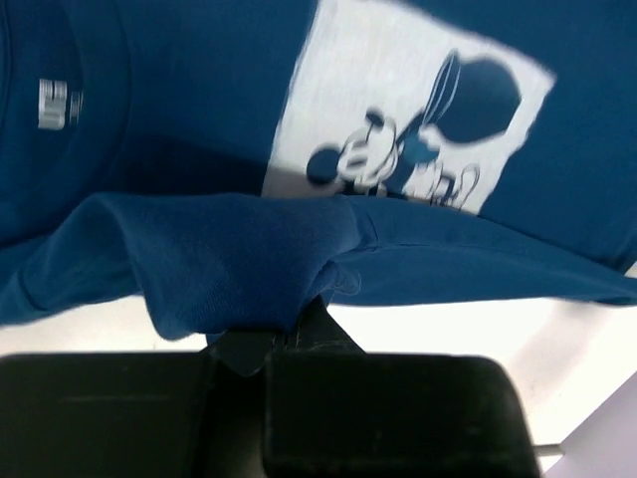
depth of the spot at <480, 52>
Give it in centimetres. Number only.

24.3

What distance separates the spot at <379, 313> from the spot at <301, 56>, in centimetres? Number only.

22.5

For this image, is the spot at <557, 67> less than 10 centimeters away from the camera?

no

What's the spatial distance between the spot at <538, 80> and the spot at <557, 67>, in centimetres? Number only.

1.5

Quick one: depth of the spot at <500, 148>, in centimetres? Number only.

28.9

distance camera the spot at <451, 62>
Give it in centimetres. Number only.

24.1

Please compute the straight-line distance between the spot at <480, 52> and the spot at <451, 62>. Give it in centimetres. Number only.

2.1

